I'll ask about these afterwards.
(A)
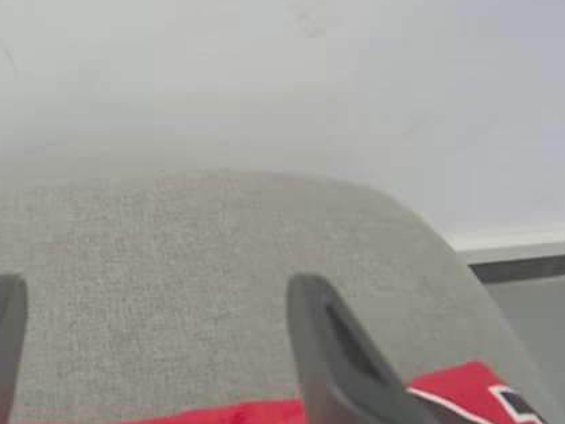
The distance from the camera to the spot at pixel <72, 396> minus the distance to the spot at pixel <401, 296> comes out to -0.074 m.
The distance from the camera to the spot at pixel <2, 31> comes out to 0.422 m.
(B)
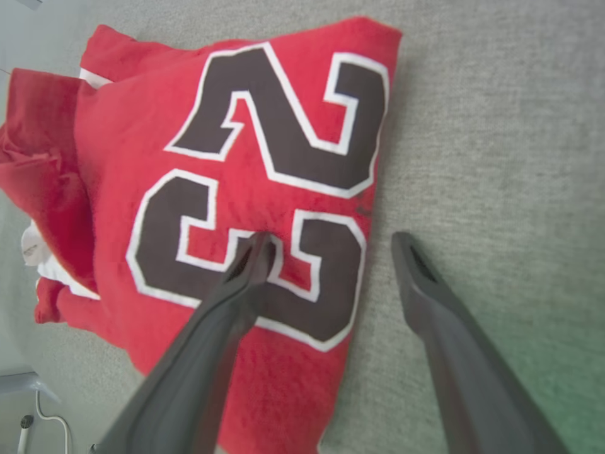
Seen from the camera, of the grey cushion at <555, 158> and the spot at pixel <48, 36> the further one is the spot at pixel <48, 36>.
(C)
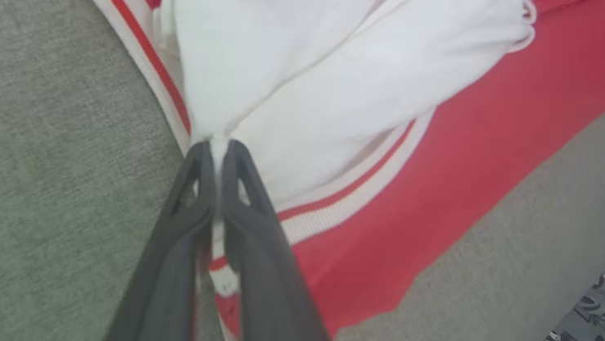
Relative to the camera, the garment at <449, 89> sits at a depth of 0.149 m.
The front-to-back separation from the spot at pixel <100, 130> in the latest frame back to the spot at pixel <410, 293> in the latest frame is 0.067 m.
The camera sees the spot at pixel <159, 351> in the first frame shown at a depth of 0.240 m.
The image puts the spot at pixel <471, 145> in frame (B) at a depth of 0.091 m.
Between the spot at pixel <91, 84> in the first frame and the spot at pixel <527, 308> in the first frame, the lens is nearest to the spot at pixel <91, 84> in the first frame.
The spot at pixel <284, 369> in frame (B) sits 0.101 m from the camera.
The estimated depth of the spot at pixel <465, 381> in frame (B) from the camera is 0.060 m.
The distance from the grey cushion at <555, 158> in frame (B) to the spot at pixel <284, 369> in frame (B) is 0.102 m.
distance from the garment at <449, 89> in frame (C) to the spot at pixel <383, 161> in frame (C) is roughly 0.034 m
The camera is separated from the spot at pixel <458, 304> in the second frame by 0.074 m.
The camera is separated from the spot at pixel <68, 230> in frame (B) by 0.154 m.
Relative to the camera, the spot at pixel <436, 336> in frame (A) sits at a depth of 0.276 m.
